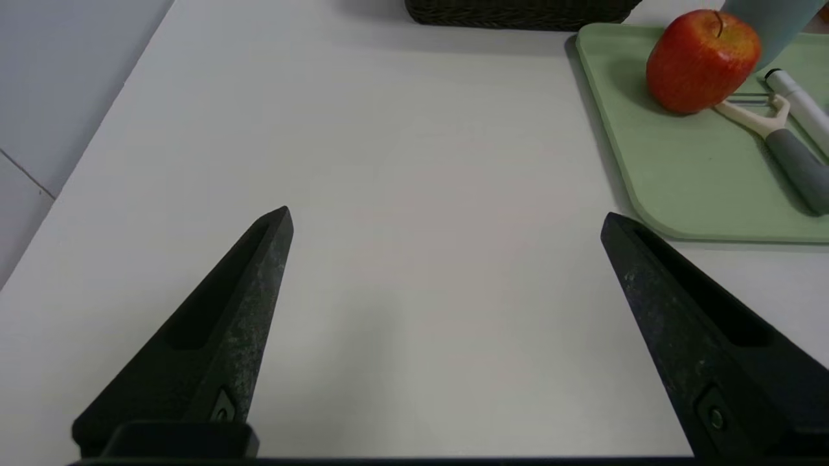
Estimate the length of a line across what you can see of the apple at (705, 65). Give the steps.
Actual span ≈ 7.6 cm
Edges: (667, 27), (732, 92)
Span in pixels = √((732 − 667)² + (92 − 27)²) = 92 px
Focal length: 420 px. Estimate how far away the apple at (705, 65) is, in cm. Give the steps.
Distance = focal length × actual span / span in pixels = 420 × 7.6 / 92 = 34.7 cm
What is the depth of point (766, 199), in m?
0.322
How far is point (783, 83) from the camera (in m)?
0.390
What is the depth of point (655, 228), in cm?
30.2
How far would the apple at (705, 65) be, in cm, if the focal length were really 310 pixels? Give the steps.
Distance = focal length × actual span / span in pixels = 310 × 7.6 / 92 = 25.6 cm
